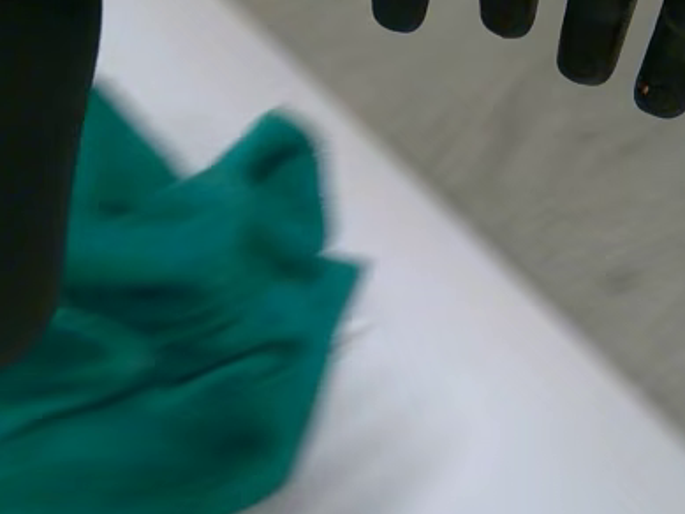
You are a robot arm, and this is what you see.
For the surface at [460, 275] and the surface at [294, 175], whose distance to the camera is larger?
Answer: Between the surface at [460, 275] and the surface at [294, 175], the object deeper in the scene is the surface at [460, 275].
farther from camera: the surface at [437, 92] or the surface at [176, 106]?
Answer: Between the surface at [176, 106] and the surface at [437, 92], the one that lies farther from the camera is the surface at [437, 92].
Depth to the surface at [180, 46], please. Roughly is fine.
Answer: Relative to the camera, the surface at [180, 46] sits at a depth of 692 mm.
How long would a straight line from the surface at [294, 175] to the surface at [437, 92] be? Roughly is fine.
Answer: distance from the surface at [294, 175] to the surface at [437, 92] is roughly 320 mm
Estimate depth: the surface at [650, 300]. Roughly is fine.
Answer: The camera sees the surface at [650, 300] at a depth of 632 mm.
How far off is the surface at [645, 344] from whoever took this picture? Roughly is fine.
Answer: In this image, the depth of the surface at [645, 344] is roughly 640 mm.
